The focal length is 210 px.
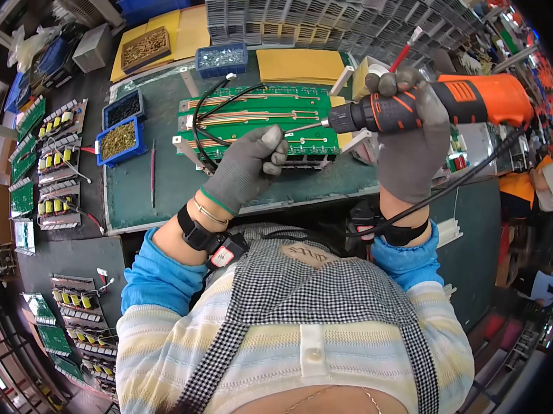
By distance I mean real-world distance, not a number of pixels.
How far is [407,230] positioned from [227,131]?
0.324m

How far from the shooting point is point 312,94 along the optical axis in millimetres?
362

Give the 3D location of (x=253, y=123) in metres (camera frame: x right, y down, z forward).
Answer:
(-0.039, -0.146, 0.351)

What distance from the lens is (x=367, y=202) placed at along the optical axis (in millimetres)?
275

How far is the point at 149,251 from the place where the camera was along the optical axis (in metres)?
0.267

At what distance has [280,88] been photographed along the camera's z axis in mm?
357

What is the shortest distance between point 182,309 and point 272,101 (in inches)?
14.83

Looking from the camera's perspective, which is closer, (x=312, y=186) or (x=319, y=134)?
(x=319, y=134)

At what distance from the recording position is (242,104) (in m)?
0.351

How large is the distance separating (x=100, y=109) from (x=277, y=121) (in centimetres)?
62.9

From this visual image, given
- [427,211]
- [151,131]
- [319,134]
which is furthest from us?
[151,131]

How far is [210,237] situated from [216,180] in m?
0.081

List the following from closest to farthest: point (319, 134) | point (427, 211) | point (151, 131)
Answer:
point (427, 211) → point (319, 134) → point (151, 131)

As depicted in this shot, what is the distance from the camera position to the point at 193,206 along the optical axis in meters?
0.277

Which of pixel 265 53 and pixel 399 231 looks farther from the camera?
pixel 265 53

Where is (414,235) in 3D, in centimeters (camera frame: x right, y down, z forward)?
(18.5, 3.7, 23.8)

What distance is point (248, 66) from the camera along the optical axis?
20.99 inches

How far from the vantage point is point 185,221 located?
278mm

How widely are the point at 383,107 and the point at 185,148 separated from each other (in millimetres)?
271

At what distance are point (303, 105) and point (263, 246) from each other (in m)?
0.260

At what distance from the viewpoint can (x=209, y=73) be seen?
48.3 cm

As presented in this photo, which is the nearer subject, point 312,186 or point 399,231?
point 399,231

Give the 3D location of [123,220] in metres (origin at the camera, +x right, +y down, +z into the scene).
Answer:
(-0.416, 0.039, 0.468)
